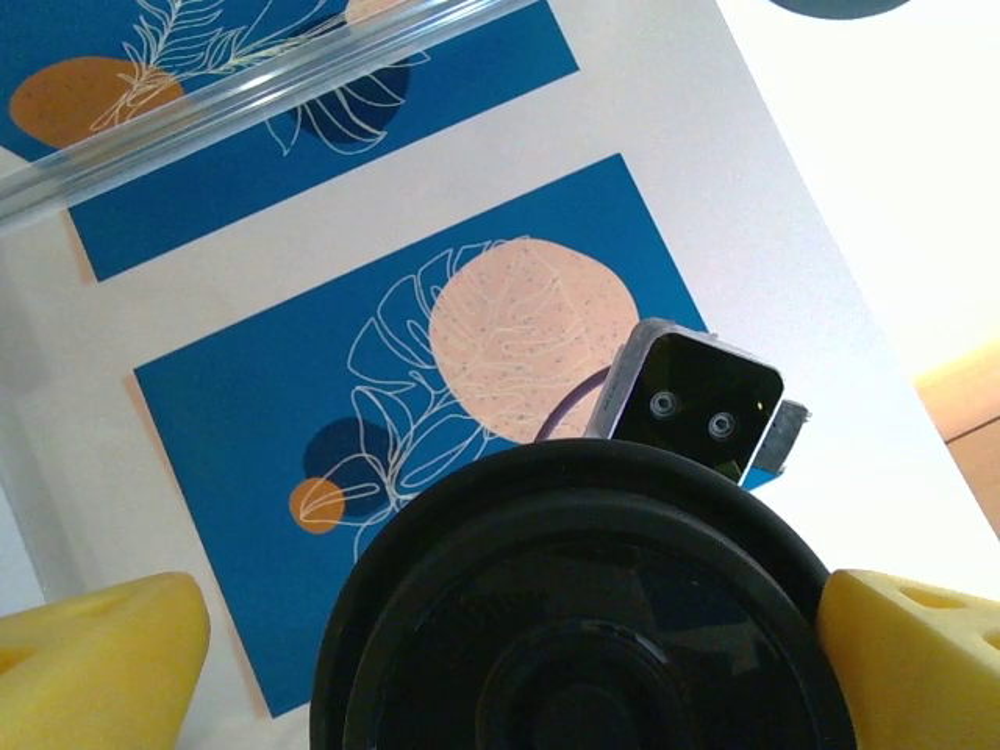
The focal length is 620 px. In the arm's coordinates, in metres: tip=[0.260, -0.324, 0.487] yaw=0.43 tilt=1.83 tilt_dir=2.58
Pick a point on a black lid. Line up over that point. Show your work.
Black lid: at (578, 624)
Where the gripper would land: (351, 686)
Offset right in the image: about 0.005 m
Offset up in the image: about -0.011 m, after correcting for the viewing angle (in raw pixels, the point is above the landing spot)
Image right, in the arm's axes = (cos(yaw), sin(yaw)) = (cos(0.43), sin(0.43)) = (0.909, 0.417)
Image up, in the arm's axes = (-sin(yaw), cos(yaw)) = (-0.417, 0.909)
Move = offset right * image right + offset up * image up = 0.005 * (0.909, 0.417) + (-0.011) * (-0.417, 0.909) = (0.009, -0.008) m
Goal = tip + move = (0.260, -0.324) + (0.009, -0.008) = (0.269, -0.332) m
Distance to move = sqrt(0.009^2 + (-0.008)^2) = 0.012 m
Lined up before moving (within 0.02 m)? 0.012 < 0.02, so yes
